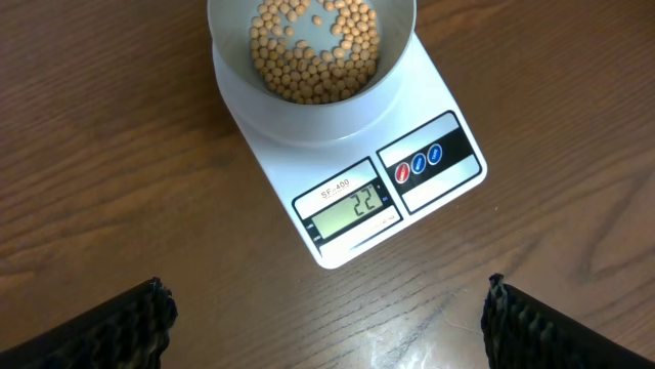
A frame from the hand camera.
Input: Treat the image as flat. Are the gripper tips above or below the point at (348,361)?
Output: Above
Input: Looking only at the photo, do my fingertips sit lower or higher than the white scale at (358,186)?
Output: Lower
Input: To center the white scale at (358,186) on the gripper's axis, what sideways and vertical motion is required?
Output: Right: 22 mm and down: 39 mm
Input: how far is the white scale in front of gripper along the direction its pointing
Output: 153 mm
